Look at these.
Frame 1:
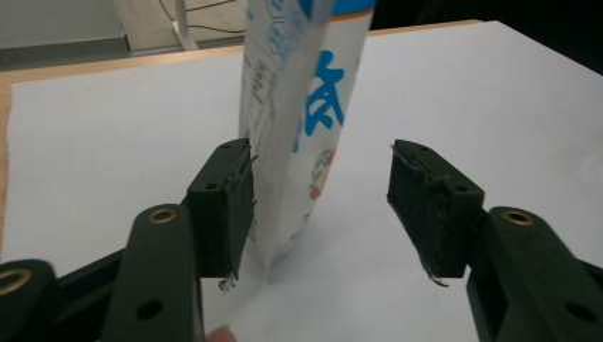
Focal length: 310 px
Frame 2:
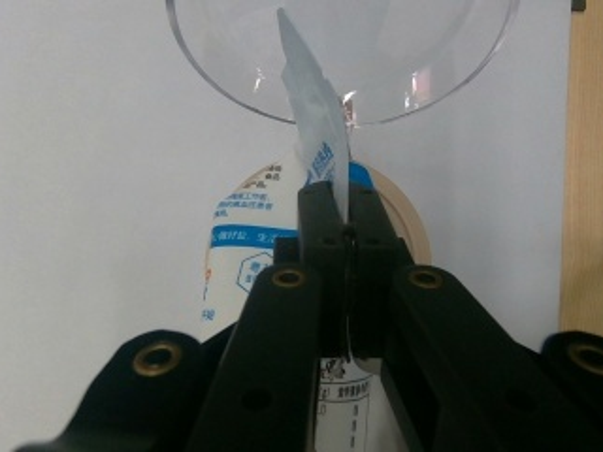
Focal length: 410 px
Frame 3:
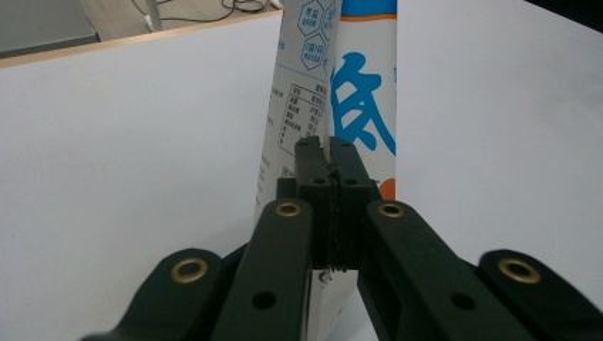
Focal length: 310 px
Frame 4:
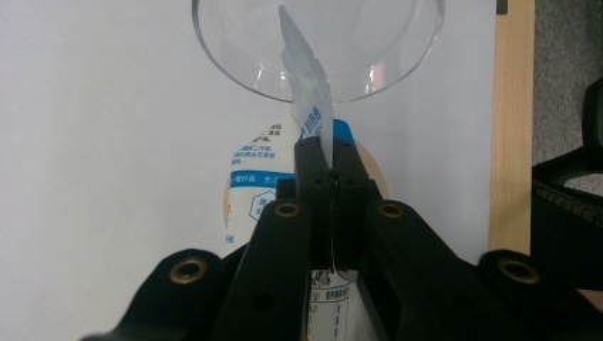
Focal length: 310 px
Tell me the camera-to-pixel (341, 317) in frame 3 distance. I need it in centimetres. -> 16.0
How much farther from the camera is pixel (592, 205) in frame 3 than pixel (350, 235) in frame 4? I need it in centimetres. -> 13.9
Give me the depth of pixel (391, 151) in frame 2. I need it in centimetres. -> 24.4
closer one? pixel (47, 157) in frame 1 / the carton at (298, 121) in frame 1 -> carton at (298, 121) in frame 1
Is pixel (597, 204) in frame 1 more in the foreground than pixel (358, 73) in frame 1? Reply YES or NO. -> YES.
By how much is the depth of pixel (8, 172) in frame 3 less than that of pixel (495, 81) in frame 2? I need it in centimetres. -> 5.3
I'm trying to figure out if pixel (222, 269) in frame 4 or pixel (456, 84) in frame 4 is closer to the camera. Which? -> pixel (222, 269) in frame 4
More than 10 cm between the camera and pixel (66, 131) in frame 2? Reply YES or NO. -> YES.
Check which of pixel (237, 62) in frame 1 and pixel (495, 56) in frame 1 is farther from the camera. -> pixel (495, 56) in frame 1
